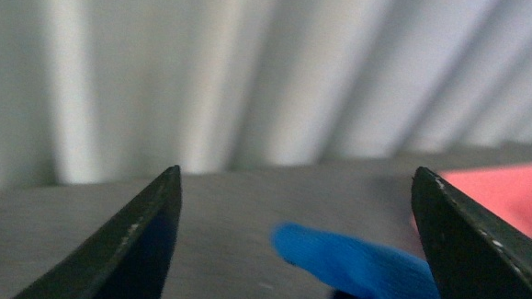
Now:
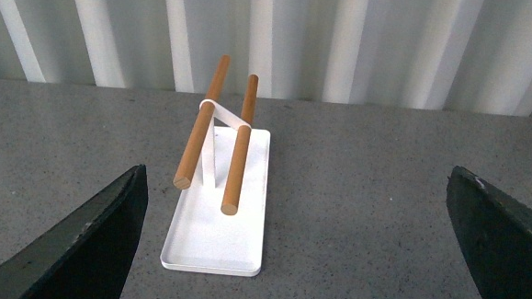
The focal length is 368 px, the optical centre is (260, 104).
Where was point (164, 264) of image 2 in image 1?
out of view
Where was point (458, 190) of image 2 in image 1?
on the gripper
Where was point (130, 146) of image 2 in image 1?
out of view
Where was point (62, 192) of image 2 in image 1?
out of view
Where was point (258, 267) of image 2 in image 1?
out of view
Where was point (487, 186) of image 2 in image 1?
on the gripper
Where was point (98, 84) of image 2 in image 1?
out of view
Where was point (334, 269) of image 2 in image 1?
out of view
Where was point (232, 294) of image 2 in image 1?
out of view
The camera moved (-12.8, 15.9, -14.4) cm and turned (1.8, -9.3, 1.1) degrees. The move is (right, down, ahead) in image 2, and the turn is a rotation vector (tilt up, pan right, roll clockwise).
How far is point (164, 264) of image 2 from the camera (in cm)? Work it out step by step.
In image 1: out of view, so can't triangulate
Estimated depth ≈ 38.1 cm
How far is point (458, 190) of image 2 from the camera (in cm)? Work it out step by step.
In image 1: it moves with the camera, so can't triangulate
Estimated depth ≈ 9.4 cm
